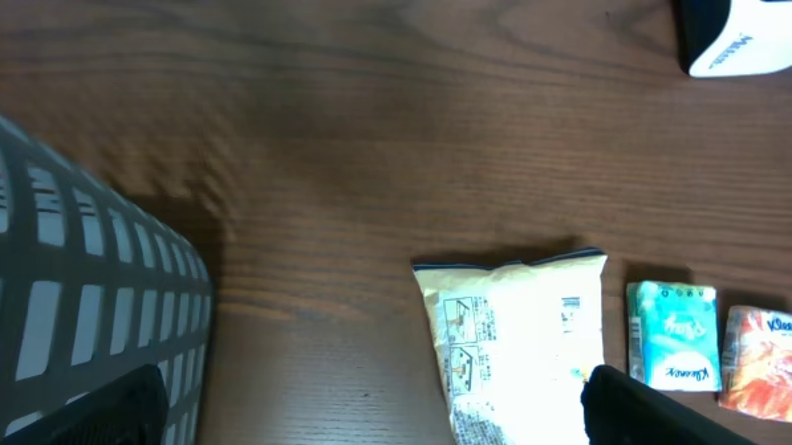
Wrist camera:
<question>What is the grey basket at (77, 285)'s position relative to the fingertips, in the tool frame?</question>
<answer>That's 9.0 centimetres left, 0.1 centimetres up and 4.2 centimetres forward.</answer>
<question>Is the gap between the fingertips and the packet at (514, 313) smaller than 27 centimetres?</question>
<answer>Yes.</answer>
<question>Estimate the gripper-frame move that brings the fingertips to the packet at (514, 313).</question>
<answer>In the gripper's own frame, the offset from the fingertips to the packet at (514, 313) is 9.5 centimetres right, 9.7 centimetres down and 16.4 centimetres forward.</answer>
